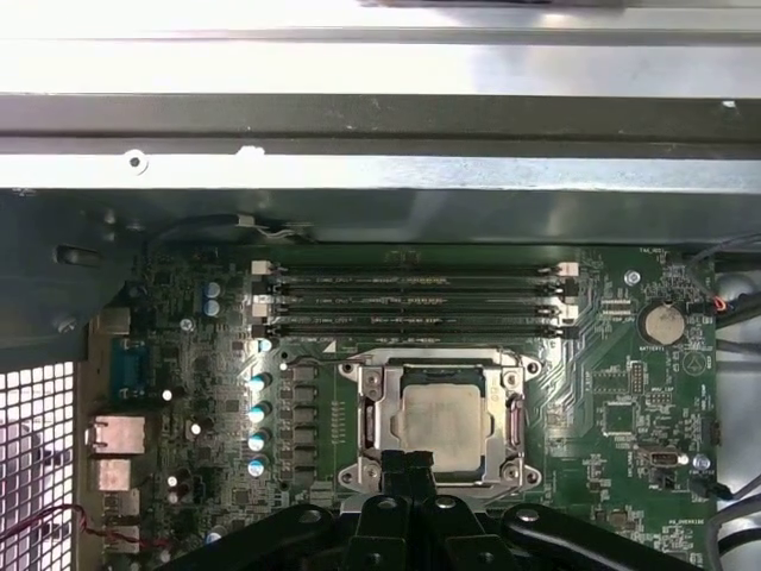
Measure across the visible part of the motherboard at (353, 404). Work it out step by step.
True size ≈ 29.9 cm
Edge pixels: (113, 406), (715, 403)
Size in pixels = √((715 - 113)² + (406 - 403)²) = 602 px
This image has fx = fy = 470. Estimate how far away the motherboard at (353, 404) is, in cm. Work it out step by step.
Depth = focal length · true size / size in pixels = 470 · 29.9 / 602 = 23.3 cm
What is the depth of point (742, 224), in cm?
18.7
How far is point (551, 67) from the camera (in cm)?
26.9
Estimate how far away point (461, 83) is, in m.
0.268
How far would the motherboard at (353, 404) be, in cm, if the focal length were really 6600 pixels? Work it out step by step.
Depth = focal length · true size / size in pixels = 6600 · 29.9 / 602 = 327.8 cm
